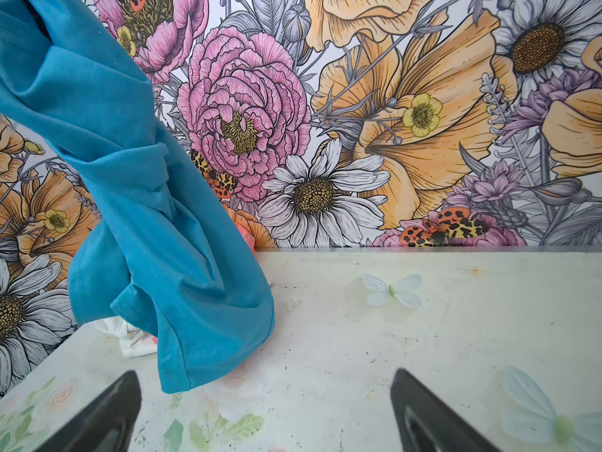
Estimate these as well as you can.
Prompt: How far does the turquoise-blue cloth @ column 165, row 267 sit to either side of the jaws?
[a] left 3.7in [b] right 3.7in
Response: a

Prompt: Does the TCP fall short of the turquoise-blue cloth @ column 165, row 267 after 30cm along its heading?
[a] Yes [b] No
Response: b

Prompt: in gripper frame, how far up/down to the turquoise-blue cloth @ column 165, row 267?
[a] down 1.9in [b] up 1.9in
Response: a

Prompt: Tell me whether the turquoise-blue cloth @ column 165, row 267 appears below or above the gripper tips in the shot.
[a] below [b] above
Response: b

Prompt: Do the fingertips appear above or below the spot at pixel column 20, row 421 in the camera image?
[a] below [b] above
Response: b

